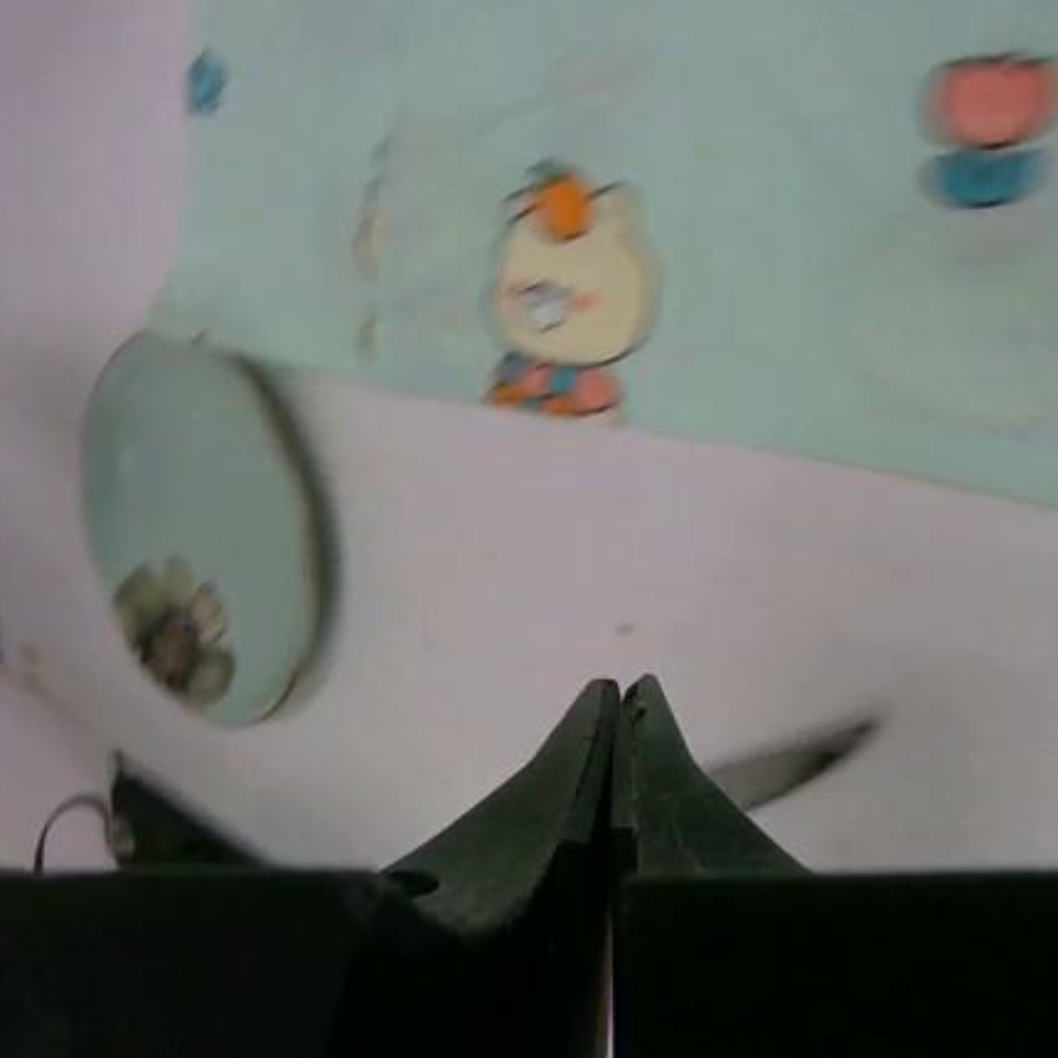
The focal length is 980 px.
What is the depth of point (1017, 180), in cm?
24.8
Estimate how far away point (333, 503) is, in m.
0.436
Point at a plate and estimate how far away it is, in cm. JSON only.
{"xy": [202, 527], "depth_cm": 50.0}
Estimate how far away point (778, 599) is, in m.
0.313
